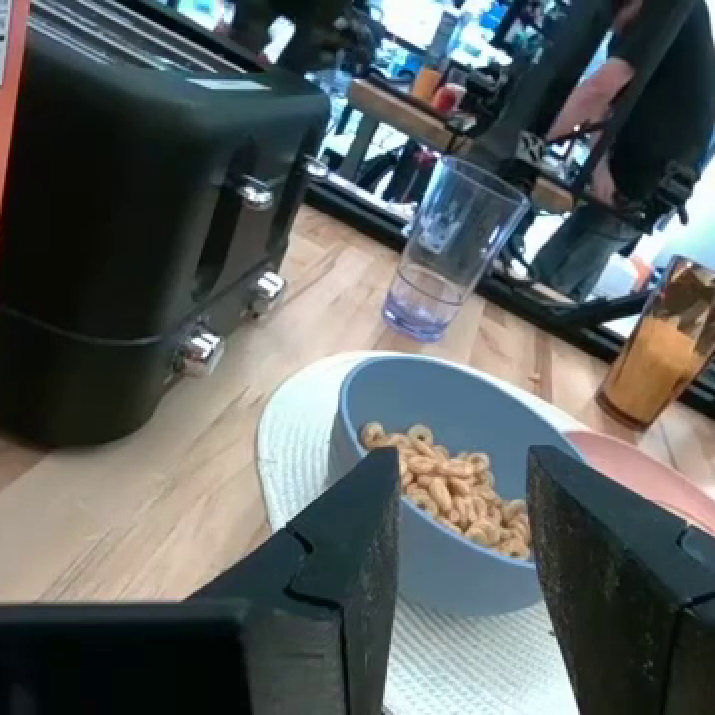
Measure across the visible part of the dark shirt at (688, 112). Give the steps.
Real span ≈ 25.5 cm
Edge pixels: (646, 89), (713, 127)
Span in pixels = √((713 - 646)² + (127 - 89)²) = 77 px
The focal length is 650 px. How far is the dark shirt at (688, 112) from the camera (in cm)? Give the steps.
Depth = focal length · real span / span in pixels = 650 · 25.5 / 77 = 215.3 cm
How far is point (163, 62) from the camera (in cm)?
32.5
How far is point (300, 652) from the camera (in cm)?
4.5
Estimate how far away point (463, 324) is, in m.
0.669
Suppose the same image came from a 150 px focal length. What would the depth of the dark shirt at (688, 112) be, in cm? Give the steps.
Depth = focal length · real span / span in pixels = 150 · 25.5 / 77 = 49.7 cm
